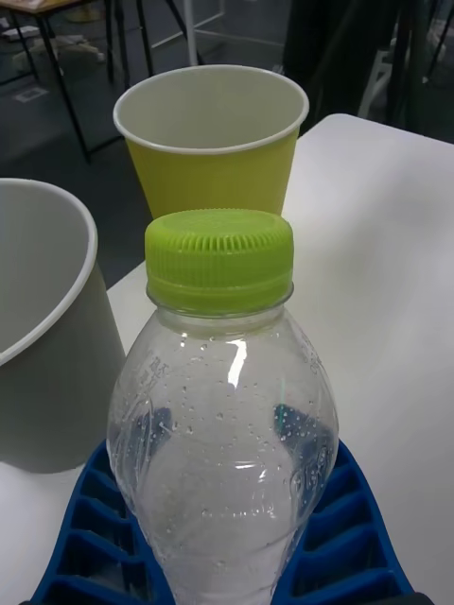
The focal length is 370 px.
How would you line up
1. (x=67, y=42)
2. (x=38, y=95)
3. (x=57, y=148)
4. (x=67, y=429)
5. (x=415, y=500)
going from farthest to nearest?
(x=67, y=42), (x=38, y=95), (x=57, y=148), (x=415, y=500), (x=67, y=429)

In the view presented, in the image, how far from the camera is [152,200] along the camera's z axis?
1.396ft

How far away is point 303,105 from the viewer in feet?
1.26

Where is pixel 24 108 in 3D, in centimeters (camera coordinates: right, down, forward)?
(-141.1, -137.5, 257.5)

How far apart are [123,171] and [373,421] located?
6.472 ft

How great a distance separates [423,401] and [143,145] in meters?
0.40

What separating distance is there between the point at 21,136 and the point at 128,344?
2.45 meters

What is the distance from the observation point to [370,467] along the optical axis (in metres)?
0.37

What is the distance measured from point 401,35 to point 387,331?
1.18 m

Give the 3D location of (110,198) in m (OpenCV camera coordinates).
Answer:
(-0.587, -0.542, 1.883)

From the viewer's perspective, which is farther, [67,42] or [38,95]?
[67,42]

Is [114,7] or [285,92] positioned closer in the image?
[285,92]

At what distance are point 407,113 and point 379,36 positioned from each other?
0.28 metres

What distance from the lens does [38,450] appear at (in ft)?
1.02

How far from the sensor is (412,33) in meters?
1.02

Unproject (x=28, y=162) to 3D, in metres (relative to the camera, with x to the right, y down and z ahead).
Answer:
(-1.139, -0.825, 2.131)

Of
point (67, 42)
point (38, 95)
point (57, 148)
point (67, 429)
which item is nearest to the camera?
point (67, 429)

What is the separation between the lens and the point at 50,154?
2166mm

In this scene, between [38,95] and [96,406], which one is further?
[38,95]

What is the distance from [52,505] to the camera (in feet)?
1.18

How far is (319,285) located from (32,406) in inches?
15.48

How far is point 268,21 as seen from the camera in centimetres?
327.6

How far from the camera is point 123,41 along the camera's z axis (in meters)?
2.39
